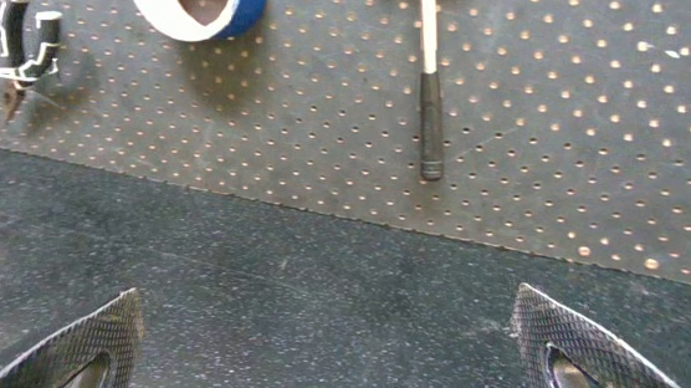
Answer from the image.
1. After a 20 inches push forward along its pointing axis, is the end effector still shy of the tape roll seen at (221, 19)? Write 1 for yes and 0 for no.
0
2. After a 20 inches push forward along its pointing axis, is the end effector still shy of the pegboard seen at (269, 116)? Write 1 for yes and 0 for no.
0
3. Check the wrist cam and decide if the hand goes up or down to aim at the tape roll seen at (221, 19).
up
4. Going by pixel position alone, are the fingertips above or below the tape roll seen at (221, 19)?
below
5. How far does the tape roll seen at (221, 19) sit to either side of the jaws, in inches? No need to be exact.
3 left
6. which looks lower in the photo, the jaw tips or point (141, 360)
point (141, 360)
